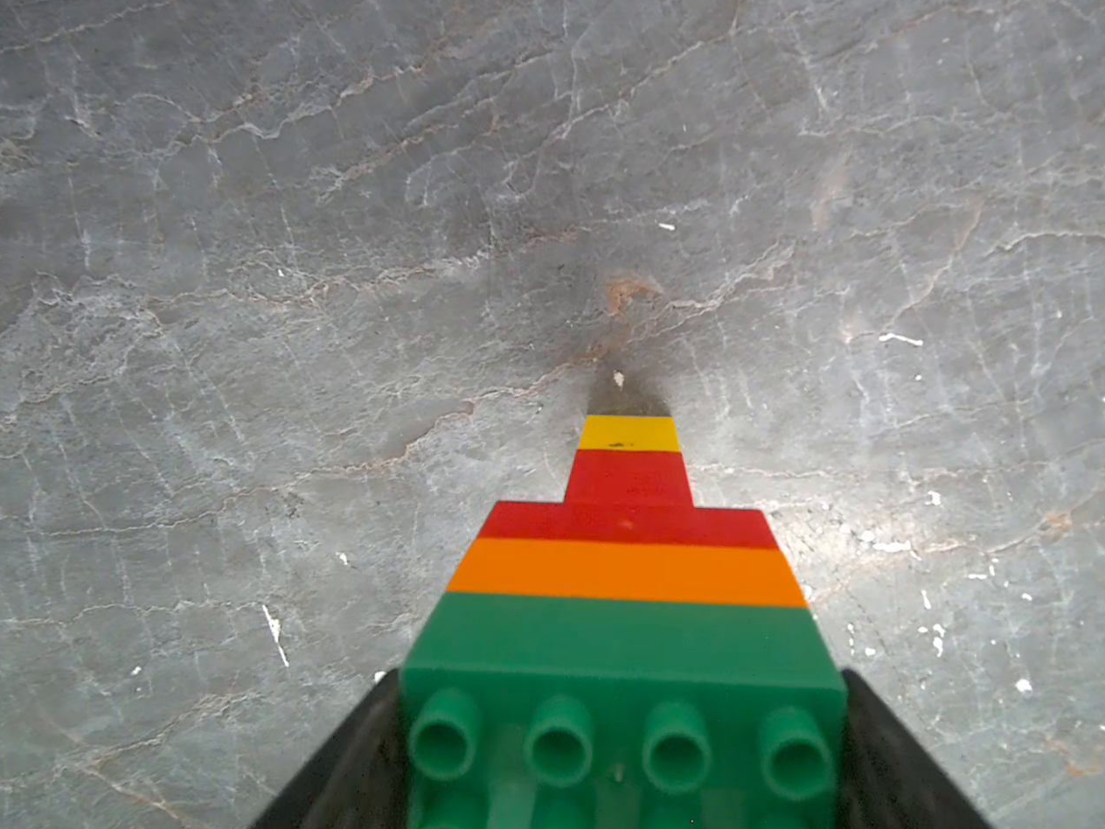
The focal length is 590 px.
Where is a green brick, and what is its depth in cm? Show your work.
Location: (723, 677)
Edge pixels: (410, 734), (841, 734)
Size in the image = 841 − 410 = 431 px
Real size ≈ 6.0 cm
Depth = focal length × real size ÷ size in the image = 590 × 6.0 ÷ 431 = 8.2 cm
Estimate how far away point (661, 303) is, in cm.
20.6
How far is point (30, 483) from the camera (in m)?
0.219
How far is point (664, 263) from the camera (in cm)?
20.4
